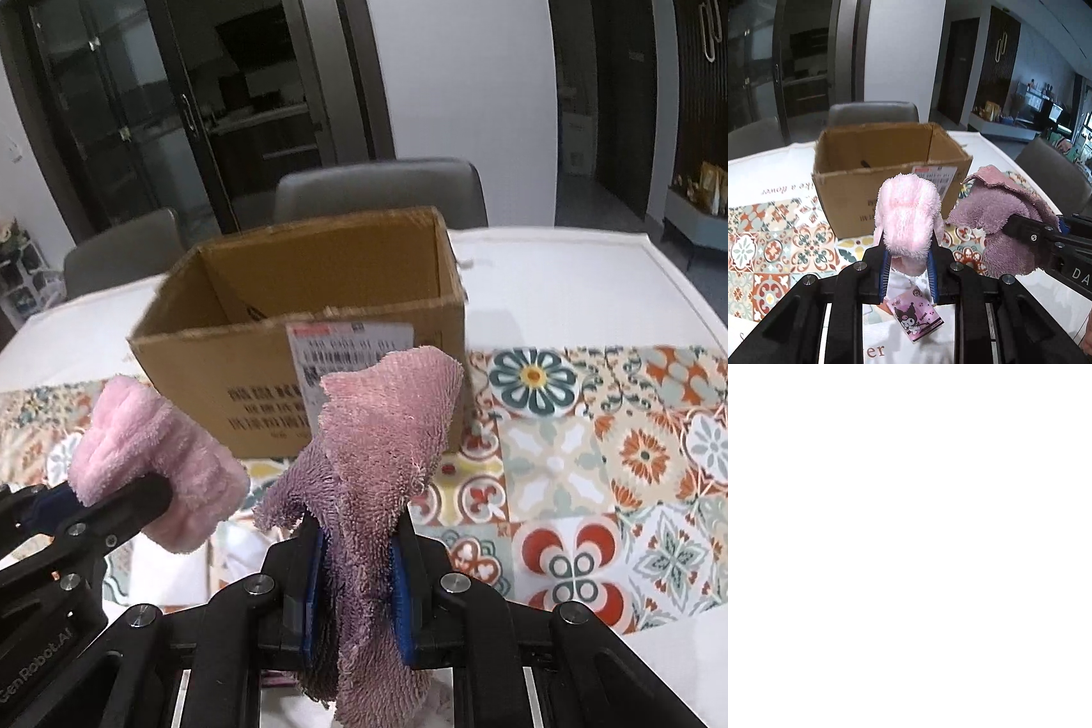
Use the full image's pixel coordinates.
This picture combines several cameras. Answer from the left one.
> How far into the scene is the mauve terry towel near [381, 437], counting from the camera in inches?
approx. 4.5 inches
> The point at [396, 623] and the round white table near [572, 284]: which of them is farther from the lens?
the round white table near [572, 284]
> Is the white shipping label near [349, 348] at a shallower depth than the open cardboard box near [296, 303]? Yes or no?
yes
> In this picture, how far from the camera is the patterned tile-print runner near [667, 449] in inches?
approx. 10.6 inches
> I'd like to know the distance between the round white table near [572, 284] and the point at [396, 623]. Answer in inches.
approx. 19.7 inches
